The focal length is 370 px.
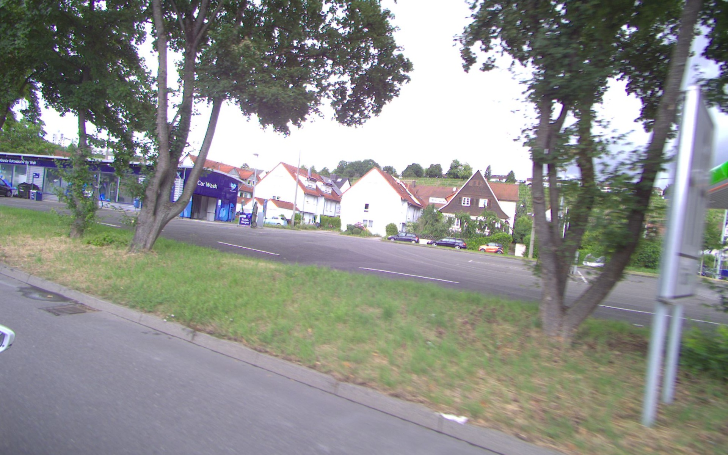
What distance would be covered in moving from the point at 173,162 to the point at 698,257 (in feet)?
30.2

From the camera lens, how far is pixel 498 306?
6.30 meters

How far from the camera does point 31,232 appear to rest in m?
9.87

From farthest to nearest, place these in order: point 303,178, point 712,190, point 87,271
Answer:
point 303,178
point 87,271
point 712,190

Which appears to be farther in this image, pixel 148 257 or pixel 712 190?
pixel 148 257

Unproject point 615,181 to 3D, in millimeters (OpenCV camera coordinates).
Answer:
(2785, -596, 4160)

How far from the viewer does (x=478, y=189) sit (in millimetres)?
51639

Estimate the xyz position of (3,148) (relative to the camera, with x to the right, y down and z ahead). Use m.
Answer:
(-44.47, -10.59, 45.99)

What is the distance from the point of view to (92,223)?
9927 mm

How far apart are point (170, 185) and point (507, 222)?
52.3 meters

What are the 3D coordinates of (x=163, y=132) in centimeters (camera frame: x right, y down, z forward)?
(-425, -213, 787)

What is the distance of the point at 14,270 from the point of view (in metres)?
6.54

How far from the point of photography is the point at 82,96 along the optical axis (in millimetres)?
9188

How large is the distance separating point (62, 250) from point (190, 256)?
272 cm

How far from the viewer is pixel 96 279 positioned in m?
6.10

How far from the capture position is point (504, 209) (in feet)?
178

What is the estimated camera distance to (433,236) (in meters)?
48.7

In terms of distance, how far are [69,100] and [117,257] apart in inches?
170

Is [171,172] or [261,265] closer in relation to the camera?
[261,265]

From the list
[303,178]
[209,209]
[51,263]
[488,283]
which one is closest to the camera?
[51,263]

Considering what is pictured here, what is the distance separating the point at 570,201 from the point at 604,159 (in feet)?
3.26

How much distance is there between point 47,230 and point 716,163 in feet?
45.2
